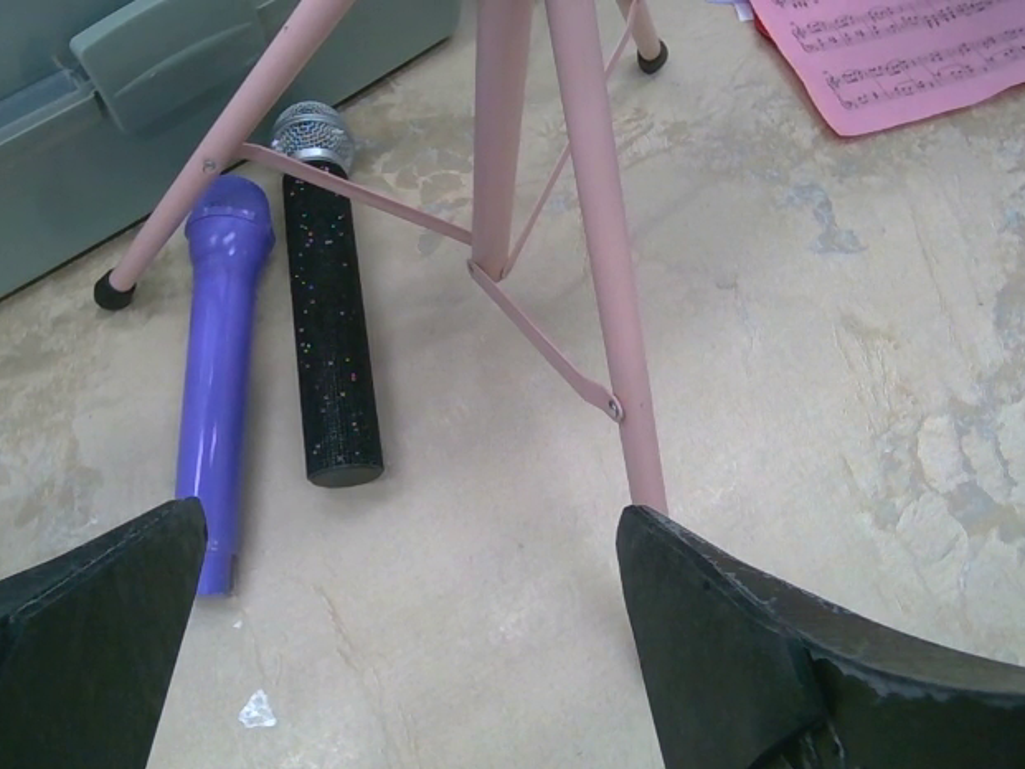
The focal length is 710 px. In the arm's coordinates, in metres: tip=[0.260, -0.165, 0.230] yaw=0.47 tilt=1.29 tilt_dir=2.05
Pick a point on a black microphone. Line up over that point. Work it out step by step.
Black microphone: pixel (311, 132)
Where the gripper would land: (444, 644)
Offset right in the picture: about -0.076 m
Offset up in the picture: about 0.274 m
Picture right, in the arm's axes = (cos(yaw), sin(yaw)) = (cos(0.47), sin(0.47)) = (0.892, 0.453)
Picture up, in the arm's axes = (-sin(yaw), cos(yaw)) = (-0.453, 0.892)
Move = offset right * picture right + offset up * picture up = -0.076 * (0.892, 0.453) + 0.274 * (-0.453, 0.892) = (-0.192, 0.210) m
New position = tip + move = (0.260, -0.165) + (-0.192, 0.210) = (0.068, 0.045) m
Length of the move = sqrt((-0.192)^2 + 0.210^2) = 0.285 m
Already lined up (within 0.02 m)? 0.285 >= 0.02, so no
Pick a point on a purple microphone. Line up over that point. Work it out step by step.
Purple microphone: pixel (228, 231)
Where the gripper would land: (444, 644)
Offset right in the picture: about -0.117 m
Offset up in the picture: about 0.209 m
Picture right, in the arm's axes = (cos(yaw), sin(yaw)) = (cos(0.47), sin(0.47)) = (0.892, 0.453)
Picture up, in the arm's axes = (-sin(yaw), cos(yaw)) = (-0.453, 0.892)
Move = offset right * picture right + offset up * picture up = -0.117 * (0.892, 0.453) + 0.209 * (-0.453, 0.892) = (-0.199, 0.133) m
New position = tip + move = (0.260, -0.165) + (-0.199, 0.133) = (0.061, -0.032) m
Length of the move = sqrt((-0.199)^2 + 0.133^2) = 0.239 m
Already lined up (within 0.02 m)? 0.239 >= 0.02, so no
